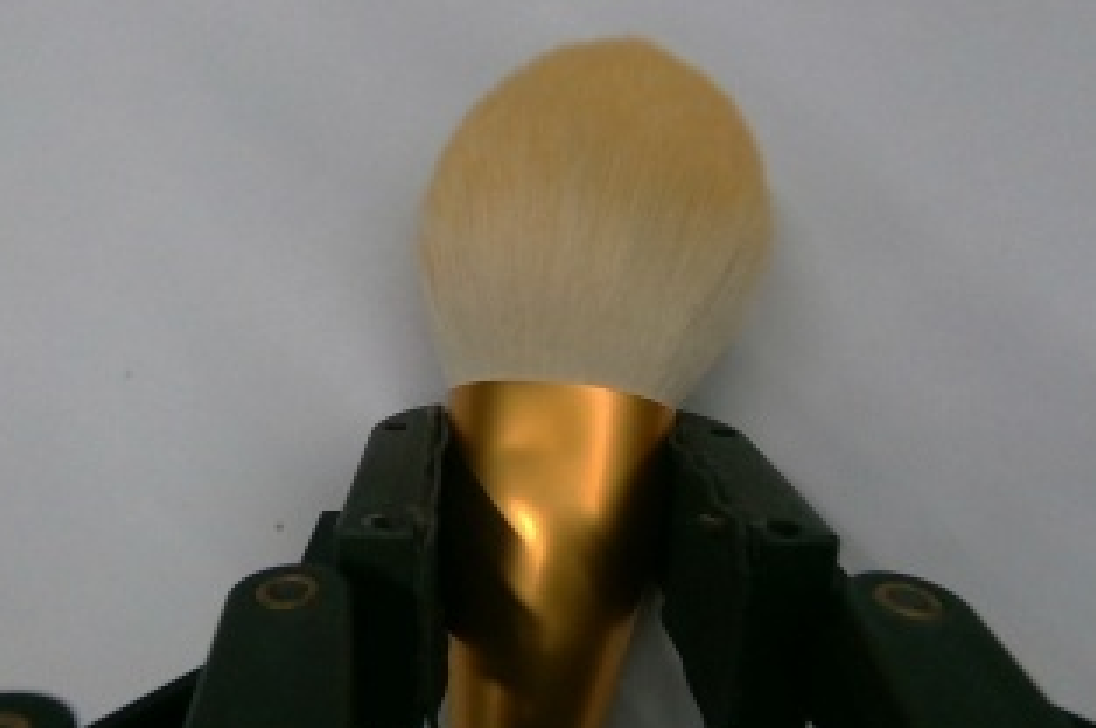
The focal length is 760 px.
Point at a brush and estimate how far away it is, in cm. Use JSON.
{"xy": [590, 218], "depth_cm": 7.6}
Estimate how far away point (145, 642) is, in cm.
10.7
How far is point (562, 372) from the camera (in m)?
0.077
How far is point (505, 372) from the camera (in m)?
0.079
